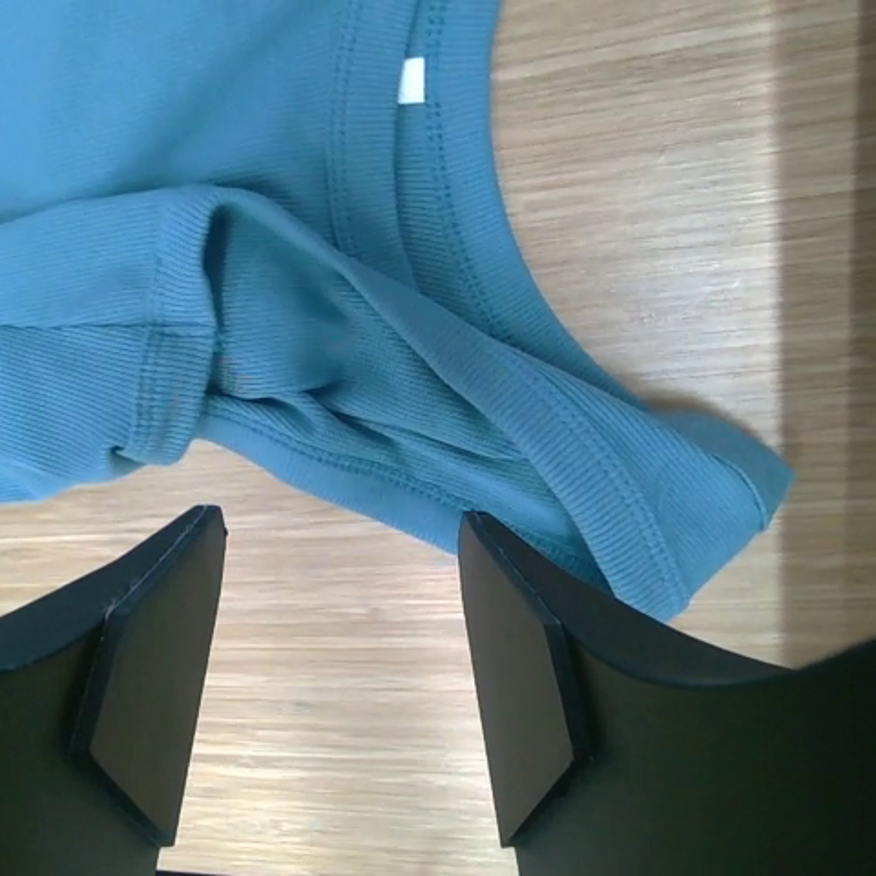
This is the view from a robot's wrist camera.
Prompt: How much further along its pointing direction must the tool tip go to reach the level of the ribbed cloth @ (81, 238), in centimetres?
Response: 9.6

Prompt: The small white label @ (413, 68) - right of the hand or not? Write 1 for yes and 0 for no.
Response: 1

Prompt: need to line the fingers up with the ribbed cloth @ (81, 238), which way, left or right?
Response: left

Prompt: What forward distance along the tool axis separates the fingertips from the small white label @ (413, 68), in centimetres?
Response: 11.5

